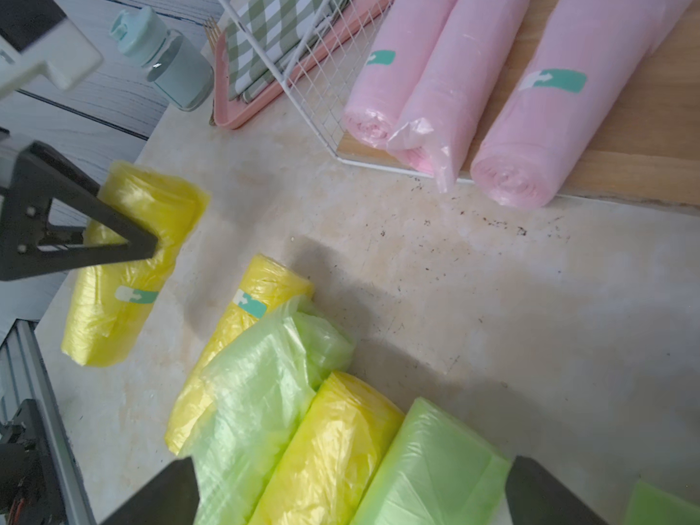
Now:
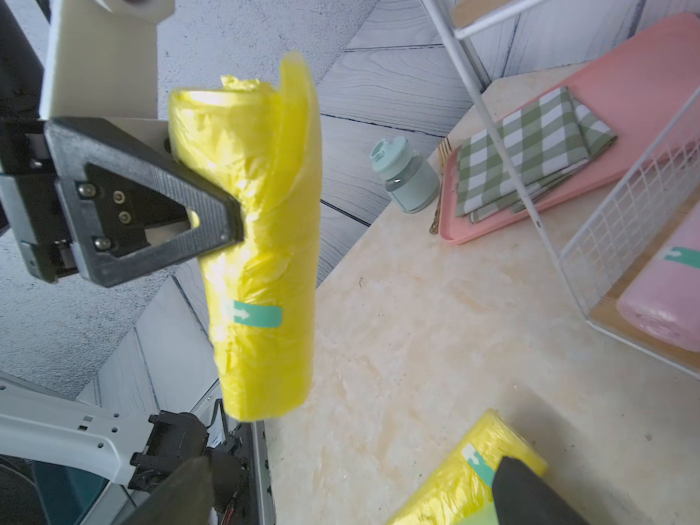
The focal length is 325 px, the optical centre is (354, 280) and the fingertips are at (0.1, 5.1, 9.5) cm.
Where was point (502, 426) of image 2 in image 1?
[271, 263]
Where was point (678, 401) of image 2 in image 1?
[399, 197]
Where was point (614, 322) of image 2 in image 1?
[353, 148]
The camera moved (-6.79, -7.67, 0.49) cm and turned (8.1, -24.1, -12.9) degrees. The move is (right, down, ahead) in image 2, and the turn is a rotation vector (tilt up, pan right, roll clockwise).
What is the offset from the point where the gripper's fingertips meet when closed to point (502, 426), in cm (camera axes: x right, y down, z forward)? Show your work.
Match in image 1: (271, 263)
Lens distortion: small, but non-square pixels can throw off triangulation
Depth ≈ 22.8 cm
Right of the camera ≈ 10.4 cm
Down from the camera ≈ 9.5 cm
From the fingertips = (right, down, depth) - fingertips = (10.4, 9.5, 22.8) - (0.1, 5.1, 9.5) = (10.3, 4.4, 13.3) cm
Between the fingers? no
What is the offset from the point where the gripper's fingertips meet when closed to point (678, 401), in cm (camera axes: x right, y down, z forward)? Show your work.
Match in image 1: (399, 197)
Lens distortion: small, but non-square pixels can throw off triangulation
Depth ≈ 20.8 cm
Right of the camera ≈ 20.8 cm
Down from the camera ≈ 7.1 cm
From the fingertips = (right, down, depth) - fingertips = (20.8, 7.1, 20.8) - (0.1, 5.1, 9.5) = (20.7, 2.0, 11.3) cm
Between the fingers? no
